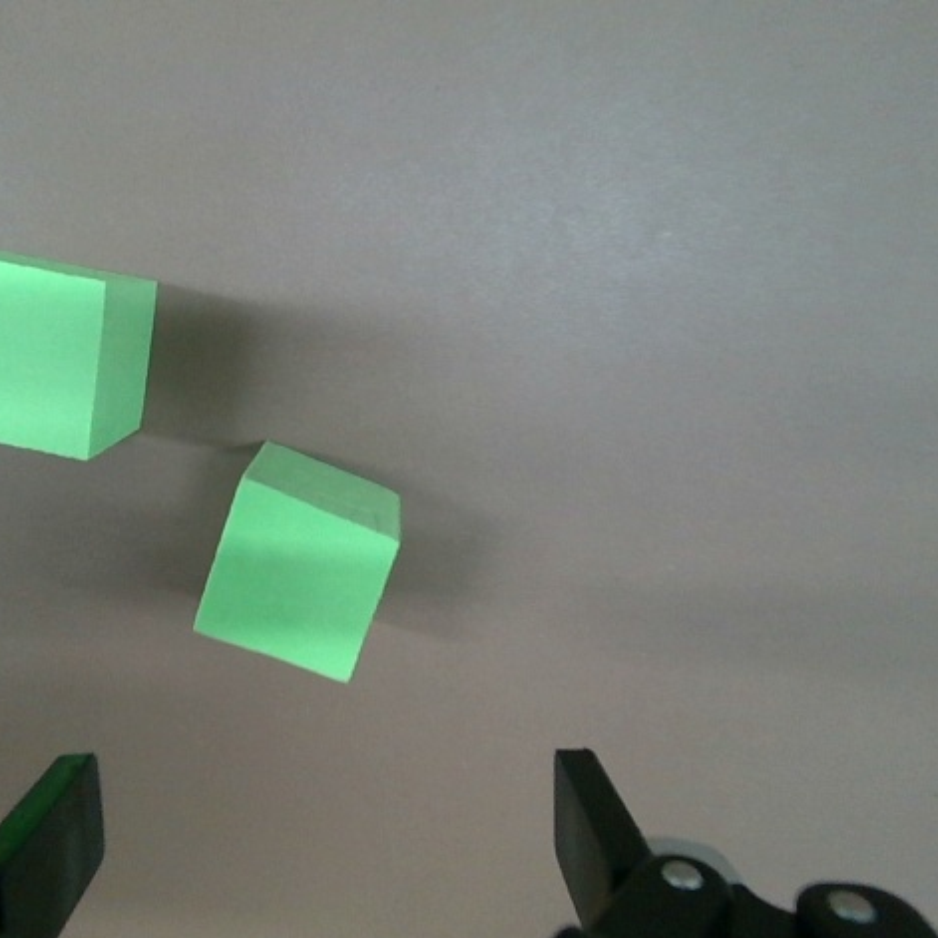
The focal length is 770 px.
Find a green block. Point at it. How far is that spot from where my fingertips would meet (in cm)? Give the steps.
Where the fingertips would meet: at (330, 761), depth ~ 16.4 cm
Green block: at (32, 347), depth ~ 25.0 cm
Forward = object depth - fingertip depth = 25.0 - 16.4 = 8.6 cm
Right of the fingertips ~ -10.3 cm
Down from the fingertips ~ -10.3 cm
Total distance = sqrt(forward**2 + right**2 + down**2) = sqrt(8.6**2 + (-10.3)**2 + (-10.3)**2) = 16.9 cm
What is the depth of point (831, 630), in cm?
33.3
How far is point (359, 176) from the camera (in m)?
0.289
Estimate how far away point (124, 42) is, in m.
0.279
